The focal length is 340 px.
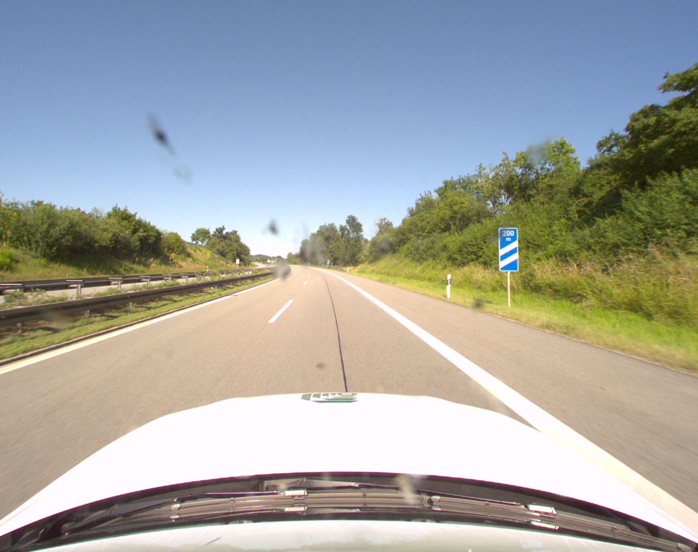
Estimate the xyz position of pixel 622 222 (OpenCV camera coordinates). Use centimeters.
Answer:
(995, -196, 1329)

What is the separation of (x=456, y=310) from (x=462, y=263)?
16.1 m

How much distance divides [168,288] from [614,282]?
1474 cm

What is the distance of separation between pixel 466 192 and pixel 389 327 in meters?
31.6

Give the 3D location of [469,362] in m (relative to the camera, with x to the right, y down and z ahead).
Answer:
(1.78, 1.27, 5.36)

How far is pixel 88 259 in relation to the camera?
111 ft

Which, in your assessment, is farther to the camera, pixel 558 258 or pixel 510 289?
pixel 510 289

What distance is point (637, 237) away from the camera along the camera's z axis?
11.3m

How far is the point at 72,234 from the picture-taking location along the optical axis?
3026cm

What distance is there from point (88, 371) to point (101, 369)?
166 mm

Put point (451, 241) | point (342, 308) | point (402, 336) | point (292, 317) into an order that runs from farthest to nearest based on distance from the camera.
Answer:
point (451, 241), point (342, 308), point (292, 317), point (402, 336)

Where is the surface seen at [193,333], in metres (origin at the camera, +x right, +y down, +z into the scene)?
(-3.66, 1.31, 7.83)

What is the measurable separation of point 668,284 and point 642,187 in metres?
6.42

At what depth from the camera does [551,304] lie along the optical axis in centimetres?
1294

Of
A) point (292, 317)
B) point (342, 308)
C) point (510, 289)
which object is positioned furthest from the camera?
point (510, 289)

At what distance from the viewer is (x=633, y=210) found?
13.3 meters

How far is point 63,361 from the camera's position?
5.61 meters

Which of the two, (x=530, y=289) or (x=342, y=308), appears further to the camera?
(x=530, y=289)

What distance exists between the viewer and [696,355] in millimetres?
6144

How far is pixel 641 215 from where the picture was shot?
11137 millimetres

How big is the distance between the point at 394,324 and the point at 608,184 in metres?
16.7

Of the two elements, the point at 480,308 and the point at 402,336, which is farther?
the point at 480,308

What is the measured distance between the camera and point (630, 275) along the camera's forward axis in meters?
10.3
